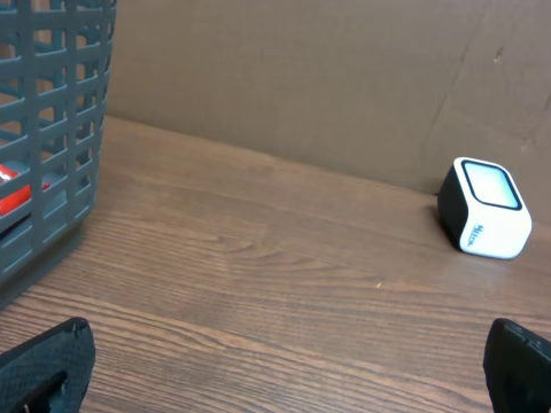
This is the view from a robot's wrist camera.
Please give distance of the spot at x=94, y=138 from the spot at x=544, y=230. Use cm. -> Roughly 66.1 cm.
is the spot at x=167, y=302 more distant from the lens than the spot at x=514, y=243
Reply YES or NO. -> NO.
Is the spot at x=150, y=30 or is the spot at x=293, y=291 the farther one from the camera? -> The spot at x=150, y=30.
I need the actual distance from the spot at x=167, y=302 to the spot at x=276, y=394, not the on-screen one. Use cm. -> Roughly 11.8 cm.
Could you estimate how far the spot at x=544, y=230 is from the camera? Use cm. -> Roughly 59.4 cm.
Find the distance between the spot at x=94, y=138 and the camera. Use cm. -> Roughly 29.6 cm.
What's the depth of the spot at x=276, y=394 in this frame? Use cm. -> Roughly 26.3 cm.
